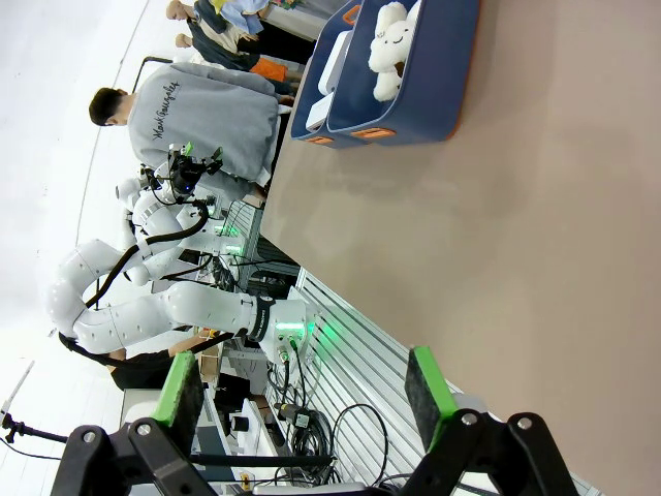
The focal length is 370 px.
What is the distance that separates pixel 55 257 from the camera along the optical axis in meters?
4.130

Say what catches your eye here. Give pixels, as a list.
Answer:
- clocks (327, 81)

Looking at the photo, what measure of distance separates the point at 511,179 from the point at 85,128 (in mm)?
5515

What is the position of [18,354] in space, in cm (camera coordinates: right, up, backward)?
(-425.4, -135.2, -365.3)

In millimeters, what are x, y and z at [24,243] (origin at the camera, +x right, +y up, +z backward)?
(-4199, 163, -3879)

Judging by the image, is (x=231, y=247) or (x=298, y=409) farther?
(x=231, y=247)

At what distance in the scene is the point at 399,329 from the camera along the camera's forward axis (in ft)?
1.511

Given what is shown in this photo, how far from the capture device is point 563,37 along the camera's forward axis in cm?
28.3

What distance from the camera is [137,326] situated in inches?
32.92

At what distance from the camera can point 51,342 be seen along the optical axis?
4.175m

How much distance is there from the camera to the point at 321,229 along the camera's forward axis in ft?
2.438

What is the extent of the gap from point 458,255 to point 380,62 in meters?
0.275

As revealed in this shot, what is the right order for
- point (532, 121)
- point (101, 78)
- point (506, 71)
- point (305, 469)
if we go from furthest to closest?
point (101, 78)
point (305, 469)
point (506, 71)
point (532, 121)

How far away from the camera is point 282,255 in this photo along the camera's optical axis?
2377 mm

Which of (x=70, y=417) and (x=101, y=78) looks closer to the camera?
(x=70, y=417)

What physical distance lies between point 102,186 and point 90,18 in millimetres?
2658

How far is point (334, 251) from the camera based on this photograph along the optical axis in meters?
0.673

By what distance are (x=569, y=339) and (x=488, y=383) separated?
9.5 centimetres
